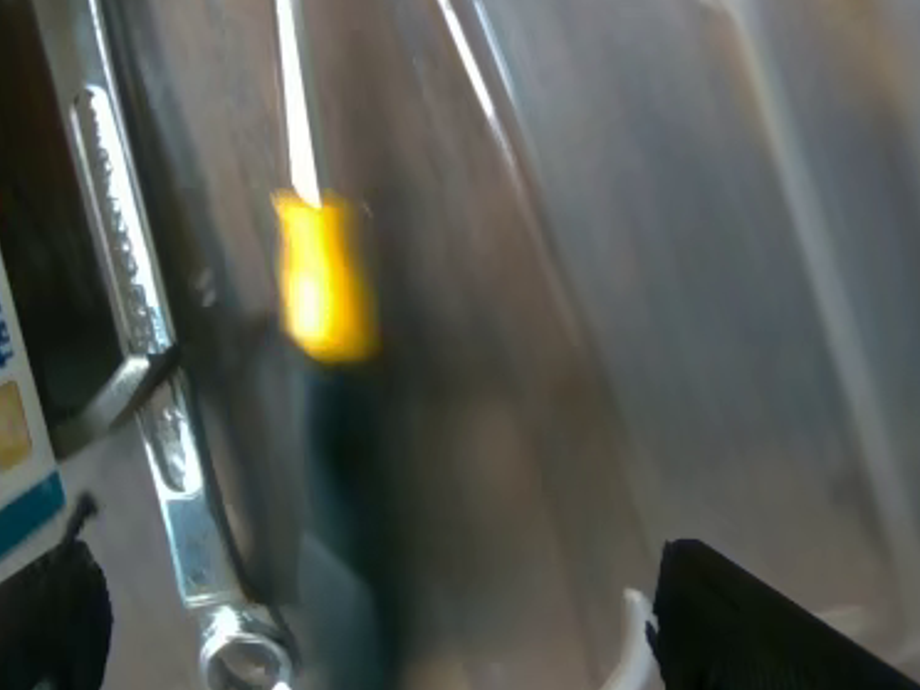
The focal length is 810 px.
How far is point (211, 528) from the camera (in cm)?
16.2
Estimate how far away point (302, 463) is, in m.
0.158
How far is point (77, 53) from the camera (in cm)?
13.9
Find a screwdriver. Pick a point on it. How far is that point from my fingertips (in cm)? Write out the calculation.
Where the fingertips would meet: pixel (374, 608), depth ≈ 9.5 cm
Screwdriver: pixel (325, 293), depth ≈ 14.5 cm
Ahead = object depth − fingertip depth = 14.5 − 9.5 = 5.0 cm
Right of the fingertips ≈ -0.9 cm
Down from the fingertips ≈ -3.8 cm
Distance = √(ahead² + right² + down²) = √(5.0² + (-0.9)² + (-3.8)²) = 6.3 cm
